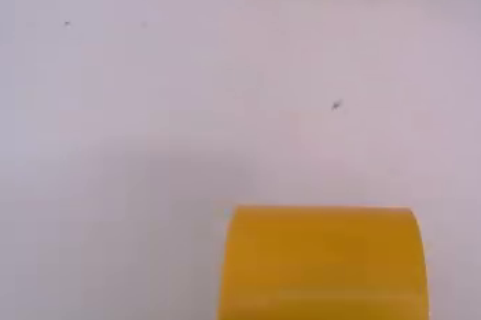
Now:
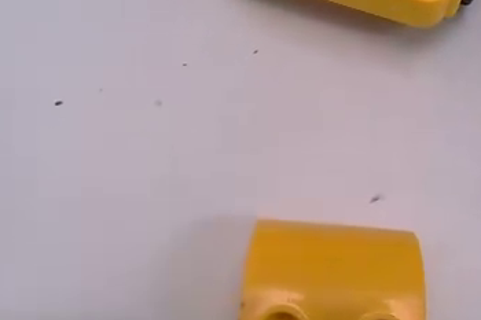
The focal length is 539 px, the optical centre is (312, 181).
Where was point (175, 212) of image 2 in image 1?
[170, 133]
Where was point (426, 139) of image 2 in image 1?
[388, 64]
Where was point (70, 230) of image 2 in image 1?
[86, 150]
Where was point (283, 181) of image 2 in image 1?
[260, 105]
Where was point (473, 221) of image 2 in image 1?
[424, 139]
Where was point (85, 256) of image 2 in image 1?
[100, 171]
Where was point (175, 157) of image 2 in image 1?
[167, 85]
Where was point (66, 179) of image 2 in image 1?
[78, 106]
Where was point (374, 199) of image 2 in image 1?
[339, 120]
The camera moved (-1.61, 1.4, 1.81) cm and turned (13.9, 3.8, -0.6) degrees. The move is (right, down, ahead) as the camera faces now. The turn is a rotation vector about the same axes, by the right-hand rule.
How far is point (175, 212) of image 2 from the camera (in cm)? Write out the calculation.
In image 1: (170, 133)
Lens distortion: small
With the camera's turn undone = (170, 133) rotated by (-13.9, -3.8, 0.6) degrees = (129, 263)
Disparity in y = 263 - 212 = 51 px
Pixels from centre = 263 - 181 = 82 px
Depth = (focal length * move down - pixels from centre * move ahead) / disparity = (539 * 1.4 - 82 * 1.81) / 51 = (754.6 - 148.42) / 51 = 606.18 / 51 = 11.9 cm
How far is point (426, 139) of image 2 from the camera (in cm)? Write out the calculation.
In image 1: (388, 64)
Lens distortion: small
With the camera's turn undone = (388, 64) rotated by (-13.9, -3.8, 0.6) degrees = (351, 198)
Disparity in x = 351 - 426 = -75 px
Pixels from centre = 351 - 312 = 39 px
Depth = (focal length * move right - pixels from centre * move ahead) / disparity = (539 * (-1.61) - 39 * 1.81) / (-75) = (-867.79 - 70.59) / (-75) = -938.38 / (-75) = 12.5 cm
